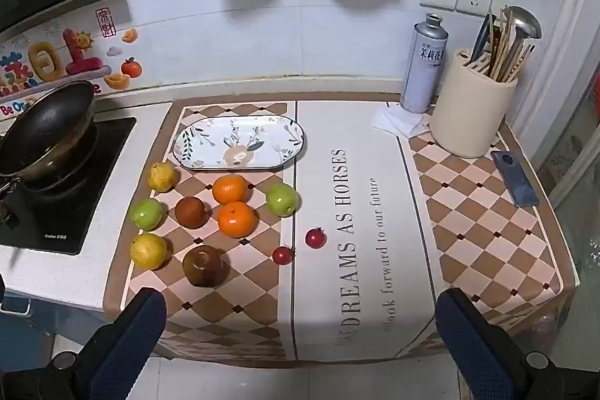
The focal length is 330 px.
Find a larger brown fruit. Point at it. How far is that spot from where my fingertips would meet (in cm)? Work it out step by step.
Where the fingertips would meet: pixel (304, 287), depth ~ 12.9 cm
Larger brown fruit: pixel (204, 266), depth ~ 46.5 cm
Ahead = object depth - fingertip depth = 46.5 - 12.9 = 33.6 cm
Right of the fingertips ~ -14.6 cm
Down from the fingertips ~ 6.7 cm
Distance = sqrt(ahead**2 + right**2 + down**2) = sqrt(33.6**2 + (-14.6)**2 + 6.7**2) = 37.2 cm
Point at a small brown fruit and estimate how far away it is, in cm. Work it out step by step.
Position in the image: (188, 212)
Opposite edges: (179, 201), (203, 225)
Size in the image = sqrt((203 - 179)**2 + (225 - 201)**2) = 34 px
Real size ~ 6.0 cm
Depth = focal length * real size / size in the image = 330 * 6.0 / 34 = 58.2 cm
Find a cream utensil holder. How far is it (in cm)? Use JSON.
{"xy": [474, 114], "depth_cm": 57.3}
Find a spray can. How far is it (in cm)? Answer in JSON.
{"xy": [424, 64], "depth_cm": 64.4}
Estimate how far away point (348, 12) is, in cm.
63.7
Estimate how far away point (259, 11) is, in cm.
63.3
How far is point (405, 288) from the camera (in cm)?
49.2
